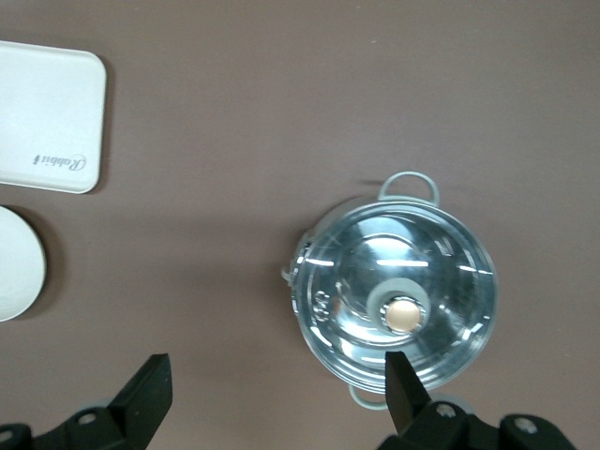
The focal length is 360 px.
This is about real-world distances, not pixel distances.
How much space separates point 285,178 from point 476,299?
0.316 m

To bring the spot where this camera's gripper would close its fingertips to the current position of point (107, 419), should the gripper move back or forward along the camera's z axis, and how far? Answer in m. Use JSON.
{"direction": "back", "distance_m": 0.061}

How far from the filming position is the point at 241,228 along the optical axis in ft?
1.891

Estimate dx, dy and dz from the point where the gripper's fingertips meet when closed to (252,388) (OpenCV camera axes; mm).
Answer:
(-72, 211, 439)

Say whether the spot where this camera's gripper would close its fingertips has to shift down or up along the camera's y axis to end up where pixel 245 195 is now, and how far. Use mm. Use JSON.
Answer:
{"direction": "up", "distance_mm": 108}

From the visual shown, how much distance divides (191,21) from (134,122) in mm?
179

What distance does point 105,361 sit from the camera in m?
0.616

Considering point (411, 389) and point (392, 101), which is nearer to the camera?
point (411, 389)

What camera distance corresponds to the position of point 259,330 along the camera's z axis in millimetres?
592

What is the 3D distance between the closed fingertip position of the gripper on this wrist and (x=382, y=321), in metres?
0.257

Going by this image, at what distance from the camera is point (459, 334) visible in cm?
47.0

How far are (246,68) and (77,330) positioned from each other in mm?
517

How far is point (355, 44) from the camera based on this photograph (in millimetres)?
537

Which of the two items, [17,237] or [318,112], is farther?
[17,237]

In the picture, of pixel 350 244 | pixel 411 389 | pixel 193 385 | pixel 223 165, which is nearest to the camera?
pixel 411 389

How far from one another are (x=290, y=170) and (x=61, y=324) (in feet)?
1.548

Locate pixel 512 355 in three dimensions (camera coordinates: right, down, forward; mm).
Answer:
(332, 205, 569)

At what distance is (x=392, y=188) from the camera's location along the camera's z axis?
0.555 metres

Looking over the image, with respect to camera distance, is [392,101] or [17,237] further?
[17,237]

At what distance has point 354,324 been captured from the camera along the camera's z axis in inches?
20.91

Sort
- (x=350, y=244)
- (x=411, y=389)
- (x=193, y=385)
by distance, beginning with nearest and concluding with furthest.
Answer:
(x=411, y=389) → (x=350, y=244) → (x=193, y=385)

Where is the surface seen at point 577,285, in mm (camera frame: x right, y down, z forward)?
(422, 91, 551)

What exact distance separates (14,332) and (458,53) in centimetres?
85.4

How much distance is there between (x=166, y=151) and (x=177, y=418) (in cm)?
45.1

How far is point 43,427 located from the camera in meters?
0.636

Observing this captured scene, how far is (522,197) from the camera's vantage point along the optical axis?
0.543 m

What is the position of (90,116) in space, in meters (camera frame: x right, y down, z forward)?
(-0.336, -0.174, 0.571)
